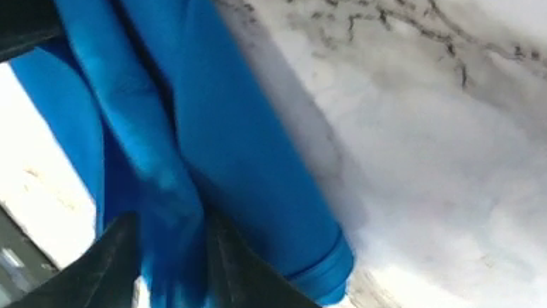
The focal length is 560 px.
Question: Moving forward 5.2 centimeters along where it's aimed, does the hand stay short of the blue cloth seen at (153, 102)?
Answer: no

